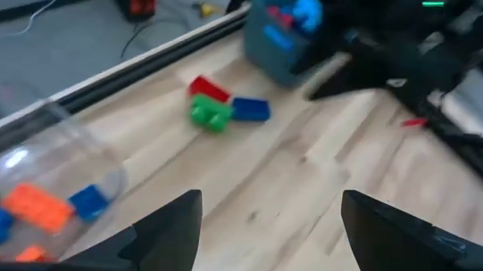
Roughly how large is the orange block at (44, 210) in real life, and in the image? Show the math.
True size ≈ 6.8 cm
Endpoints: (9, 193), (66, 221)
Size in the image = √((66 − 9)² + (221 − 193)²) = 64 px
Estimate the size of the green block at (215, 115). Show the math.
True size ≈ 6.1 cm
Endpoints: (192, 106), (228, 121)
Size in the image = √((228 − 192)² + (121 − 106)²) = 39 px
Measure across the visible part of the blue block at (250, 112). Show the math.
True size ≈ 3.7 cm
Endpoints: (250, 120), (251, 99)
Size in the image = √((251 − 250)² + (120 − 99)²) = 21 px
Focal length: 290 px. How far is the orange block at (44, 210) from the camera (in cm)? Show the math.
Distance from the camera = focal length × true size / size in the image = 290 × 6.8 / 64 = 30.8 cm
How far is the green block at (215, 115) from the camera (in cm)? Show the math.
Distance from the camera = focal length × true size / size in the image = 290 × 6.1 / 39 = 45.4 cm
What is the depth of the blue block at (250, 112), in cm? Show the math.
Distance from the camera = focal length × true size / size in the image = 290 × 3.7 / 21 = 51.1 cm
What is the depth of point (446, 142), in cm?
67.3
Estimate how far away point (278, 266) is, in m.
0.409
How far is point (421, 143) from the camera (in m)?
0.651
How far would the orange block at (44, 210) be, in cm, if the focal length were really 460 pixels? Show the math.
Distance from the camera = focal length × true size / size in the image = 460 × 6.8 / 64 = 48.9 cm
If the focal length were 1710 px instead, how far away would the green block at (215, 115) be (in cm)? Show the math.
Distance from the camera = focal length × true size / size in the image = 1710 × 6.1 / 39 = 267.5 cm
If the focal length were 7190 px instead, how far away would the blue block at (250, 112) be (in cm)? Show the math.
Distance from the camera = focal length × true size / size in the image = 7190 × 3.7 / 21 = 1266.8 cm
